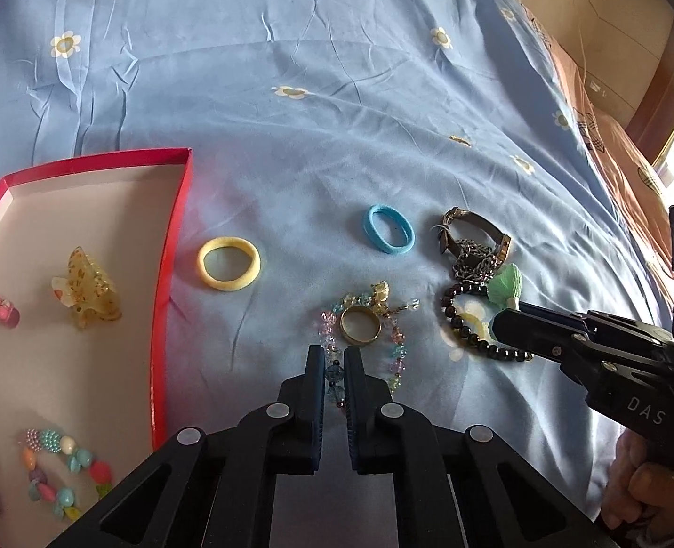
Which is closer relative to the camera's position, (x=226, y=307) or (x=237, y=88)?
(x=226, y=307)

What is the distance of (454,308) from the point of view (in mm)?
172

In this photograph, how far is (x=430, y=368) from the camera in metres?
0.146

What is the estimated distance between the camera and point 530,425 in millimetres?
124

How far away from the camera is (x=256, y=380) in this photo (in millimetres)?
127

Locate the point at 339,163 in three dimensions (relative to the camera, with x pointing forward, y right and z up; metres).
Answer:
(0.221, 0.002, 0.089)

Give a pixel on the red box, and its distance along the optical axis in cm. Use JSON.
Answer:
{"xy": [172, 234], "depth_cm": 14.5}

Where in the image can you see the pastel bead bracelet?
(397, 353)

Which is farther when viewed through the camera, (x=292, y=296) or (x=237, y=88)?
(x=237, y=88)

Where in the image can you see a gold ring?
(360, 325)

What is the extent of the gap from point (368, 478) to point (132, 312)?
0.146 metres

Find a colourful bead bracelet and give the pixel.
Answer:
[63, 465]

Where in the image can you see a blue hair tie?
(389, 229)

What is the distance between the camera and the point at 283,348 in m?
0.140

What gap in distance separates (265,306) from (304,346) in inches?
1.21

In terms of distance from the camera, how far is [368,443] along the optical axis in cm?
7.0

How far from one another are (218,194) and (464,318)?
19.2cm

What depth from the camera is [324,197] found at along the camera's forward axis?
20.8 centimetres

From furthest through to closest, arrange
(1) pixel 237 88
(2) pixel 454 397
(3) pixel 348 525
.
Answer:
(1) pixel 237 88 → (2) pixel 454 397 → (3) pixel 348 525

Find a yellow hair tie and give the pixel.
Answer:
[228, 262]

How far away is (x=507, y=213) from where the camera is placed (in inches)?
9.53

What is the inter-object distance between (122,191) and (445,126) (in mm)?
376

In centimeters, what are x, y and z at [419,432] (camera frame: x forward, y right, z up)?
(6.7, 2.2, -4.2)
